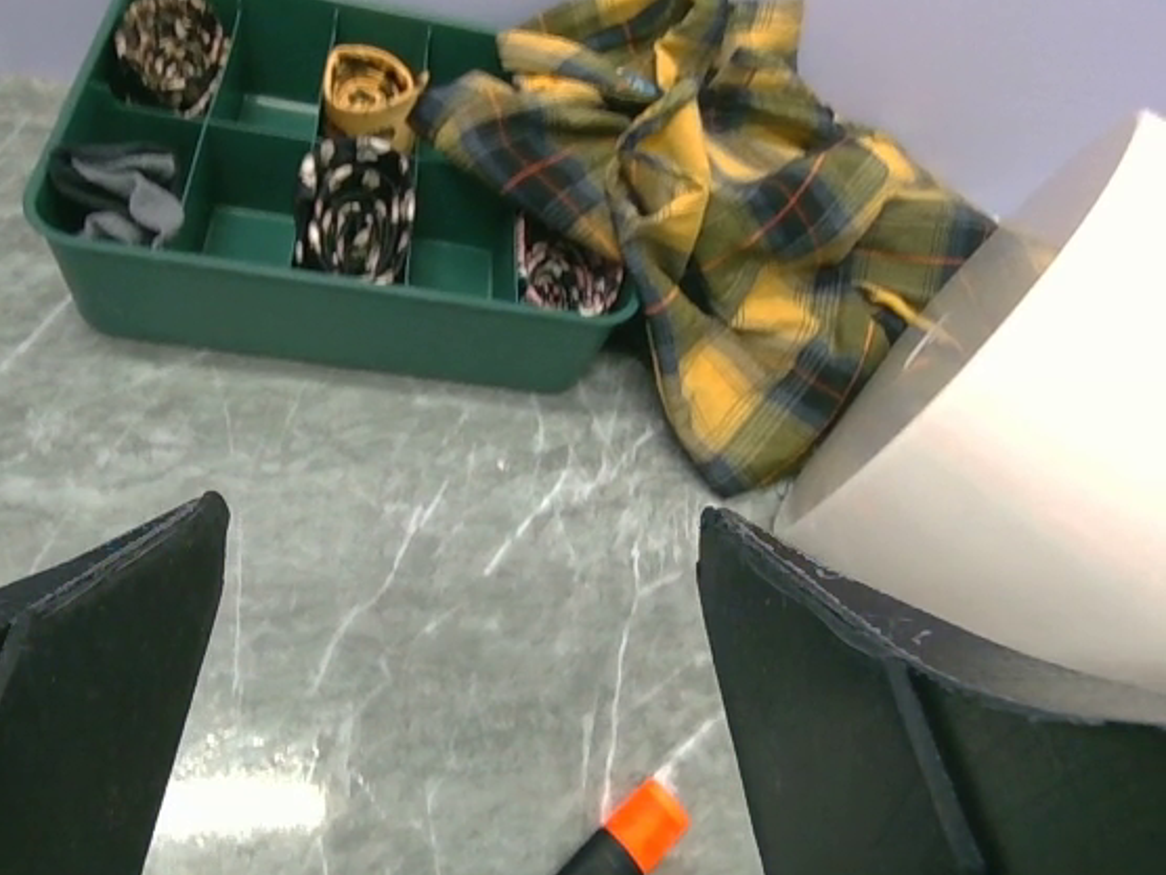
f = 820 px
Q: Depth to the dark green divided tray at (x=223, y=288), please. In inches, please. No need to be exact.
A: Around 16 inches.
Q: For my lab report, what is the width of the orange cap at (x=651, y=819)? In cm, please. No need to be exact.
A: Around 3 centimeters, I'd say.
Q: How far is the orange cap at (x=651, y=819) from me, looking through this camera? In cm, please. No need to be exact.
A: 36 centimeters or so.
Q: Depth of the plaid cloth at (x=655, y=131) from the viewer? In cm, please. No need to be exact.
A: I'd estimate 44 centimeters.
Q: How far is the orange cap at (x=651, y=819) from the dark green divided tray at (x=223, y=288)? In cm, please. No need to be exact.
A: Around 32 centimeters.
